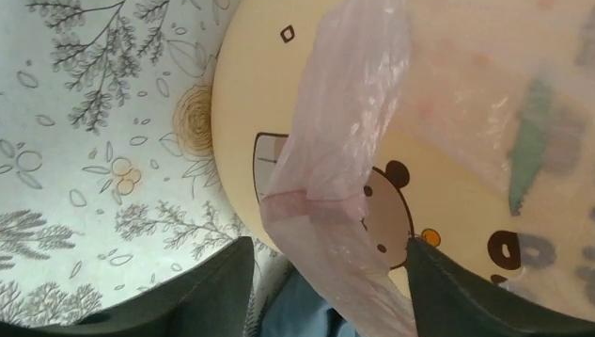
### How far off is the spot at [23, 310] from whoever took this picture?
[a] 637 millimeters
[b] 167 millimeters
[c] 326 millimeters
b

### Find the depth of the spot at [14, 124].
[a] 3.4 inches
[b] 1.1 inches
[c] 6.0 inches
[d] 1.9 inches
c

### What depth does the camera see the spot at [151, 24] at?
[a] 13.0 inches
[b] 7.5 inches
b

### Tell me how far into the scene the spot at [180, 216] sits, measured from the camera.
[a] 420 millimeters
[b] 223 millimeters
b

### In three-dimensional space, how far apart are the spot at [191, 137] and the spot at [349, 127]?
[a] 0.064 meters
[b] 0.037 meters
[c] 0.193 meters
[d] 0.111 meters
d

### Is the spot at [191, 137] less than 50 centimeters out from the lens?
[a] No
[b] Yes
b

